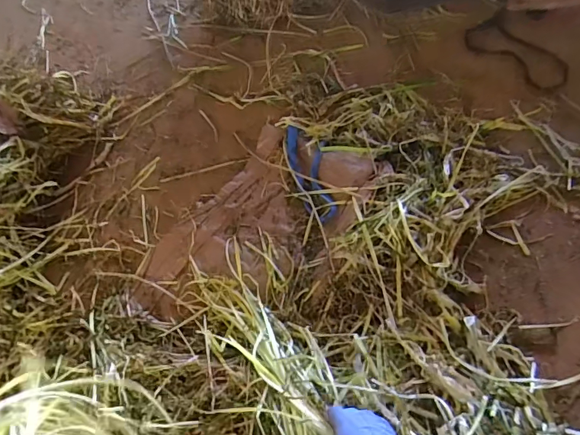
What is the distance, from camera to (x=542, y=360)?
690mm

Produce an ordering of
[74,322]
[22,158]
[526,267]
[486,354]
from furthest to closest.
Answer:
[22,158], [74,322], [526,267], [486,354]

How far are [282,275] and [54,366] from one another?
0.45m

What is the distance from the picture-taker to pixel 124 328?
81.6cm

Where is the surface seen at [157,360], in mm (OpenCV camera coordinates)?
(-224, 242, 739)

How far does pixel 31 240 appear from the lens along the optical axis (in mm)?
946

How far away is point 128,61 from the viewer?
1305 millimetres

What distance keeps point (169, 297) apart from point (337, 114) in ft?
1.83

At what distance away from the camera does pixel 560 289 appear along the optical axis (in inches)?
29.03

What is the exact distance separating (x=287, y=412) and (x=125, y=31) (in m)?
1.27

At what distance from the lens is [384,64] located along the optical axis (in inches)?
43.27

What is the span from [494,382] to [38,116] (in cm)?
105.8

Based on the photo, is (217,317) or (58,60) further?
(58,60)

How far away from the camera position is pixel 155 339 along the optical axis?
79.0 centimetres

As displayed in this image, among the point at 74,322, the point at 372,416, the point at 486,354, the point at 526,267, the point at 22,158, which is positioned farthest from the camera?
the point at 22,158

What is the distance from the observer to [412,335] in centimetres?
71.0

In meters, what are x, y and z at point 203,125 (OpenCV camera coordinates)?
(-0.219, -0.233, 1.105)

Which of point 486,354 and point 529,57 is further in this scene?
point 529,57

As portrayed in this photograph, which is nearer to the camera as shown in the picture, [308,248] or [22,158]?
[308,248]

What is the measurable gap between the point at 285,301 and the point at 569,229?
52.5 cm

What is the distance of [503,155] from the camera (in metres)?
0.88

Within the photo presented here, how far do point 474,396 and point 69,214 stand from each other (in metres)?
0.92

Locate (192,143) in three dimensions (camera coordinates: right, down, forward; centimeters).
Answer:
(-24.2, -18.4, 108.2)
